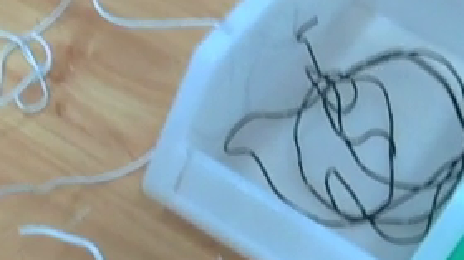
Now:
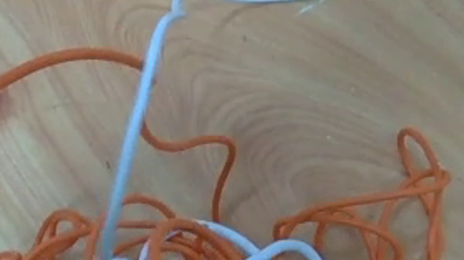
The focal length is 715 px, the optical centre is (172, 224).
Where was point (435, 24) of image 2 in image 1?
[136, 230]
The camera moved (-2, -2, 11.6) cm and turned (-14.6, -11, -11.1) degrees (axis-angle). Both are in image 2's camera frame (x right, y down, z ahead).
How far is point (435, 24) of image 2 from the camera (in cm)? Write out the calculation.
In image 1: (136, 230)
Lens distortion: small
Corrected for the turn = (136, 230) rotated by (14.6, 11, 11.1) degrees = (293, 50)
Parallax in x = 293 - 435 = -142 px
Pixels from centre = 293 - 172 = 121 px
Depth = (focal length * move right - pixels from centre * move ahead) / parallax = (715 * (-2) - 121 * 11.6) / (-142) = (-1430 - 1403.6) / (-142) = -2833.6 / (-142) = 20.0 cm
